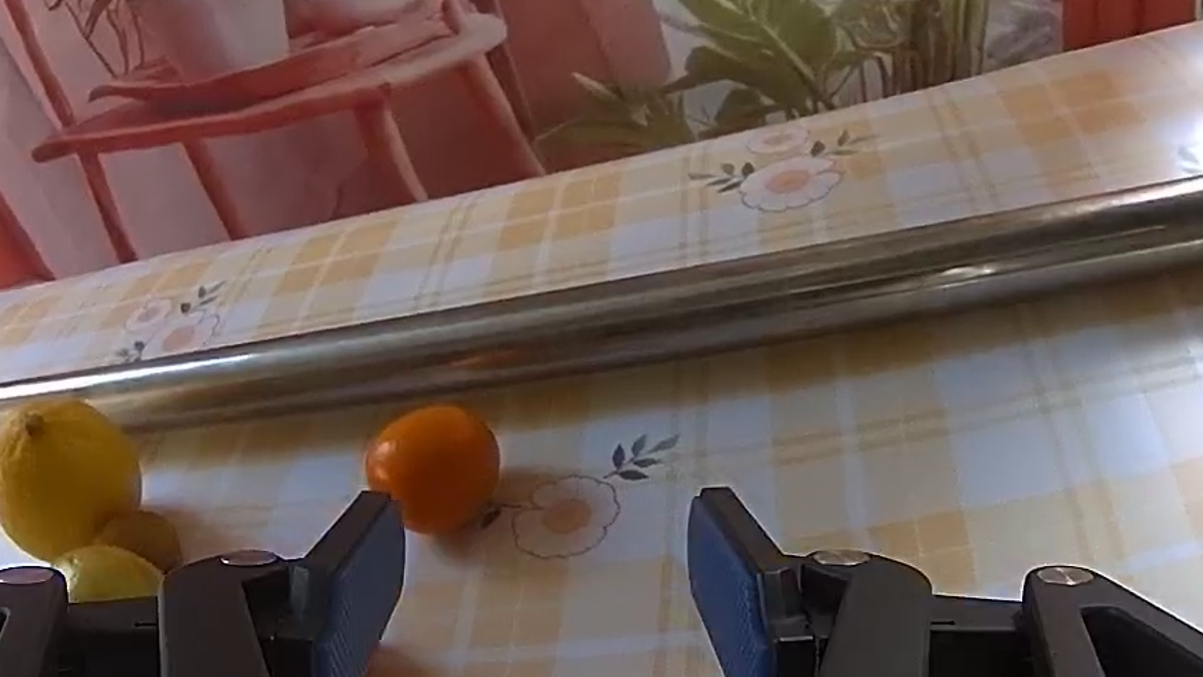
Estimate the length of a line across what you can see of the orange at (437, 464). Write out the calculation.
Real size ≈ 3.8 cm
Edge pixels: (394, 419), (487, 516)
Apparent size = √((487 − 394)² + (516 − 419)²) = 134 px
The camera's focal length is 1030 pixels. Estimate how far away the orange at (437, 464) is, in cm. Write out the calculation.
Distance = focal length × real size / apparent size = 1030 × 3.8 / 134 = 29.2 cm
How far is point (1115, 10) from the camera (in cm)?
59.7
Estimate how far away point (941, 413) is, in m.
0.266
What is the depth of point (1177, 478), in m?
0.218
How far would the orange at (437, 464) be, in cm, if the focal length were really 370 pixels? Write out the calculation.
Distance = focal length × real size / apparent size = 370 × 3.8 / 134 = 10.5 cm
